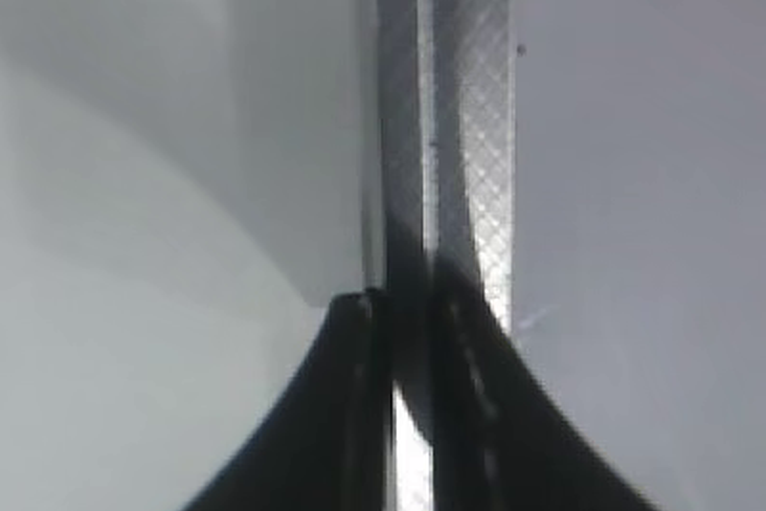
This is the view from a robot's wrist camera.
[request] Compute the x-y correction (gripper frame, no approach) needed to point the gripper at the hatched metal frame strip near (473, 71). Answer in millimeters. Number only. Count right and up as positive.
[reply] [8, 37]
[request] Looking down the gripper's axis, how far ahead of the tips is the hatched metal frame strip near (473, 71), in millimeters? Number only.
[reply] 19
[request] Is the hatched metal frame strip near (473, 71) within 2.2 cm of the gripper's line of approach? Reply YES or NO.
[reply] NO
